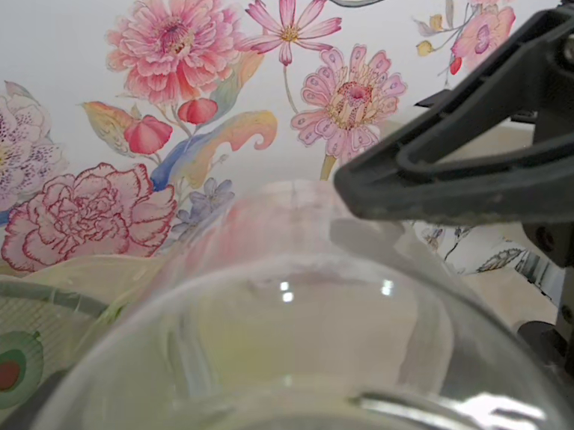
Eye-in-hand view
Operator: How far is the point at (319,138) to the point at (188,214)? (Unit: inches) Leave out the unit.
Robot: 6.6
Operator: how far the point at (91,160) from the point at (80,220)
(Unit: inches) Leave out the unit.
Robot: 2.4
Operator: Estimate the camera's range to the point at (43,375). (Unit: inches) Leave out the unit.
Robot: 11.4
